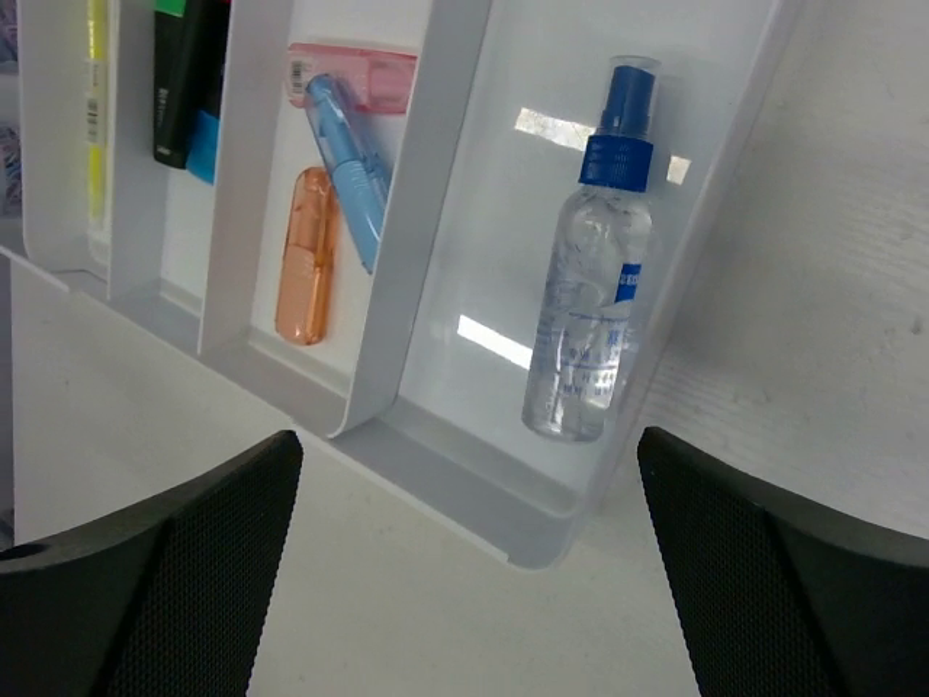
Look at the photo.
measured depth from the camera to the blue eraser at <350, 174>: 24.1cm
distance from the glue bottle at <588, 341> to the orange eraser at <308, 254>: 14.6cm
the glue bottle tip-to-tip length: 13.0cm
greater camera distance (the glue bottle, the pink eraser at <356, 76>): the pink eraser
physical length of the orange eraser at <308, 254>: 8.6cm
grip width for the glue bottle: 3.2cm
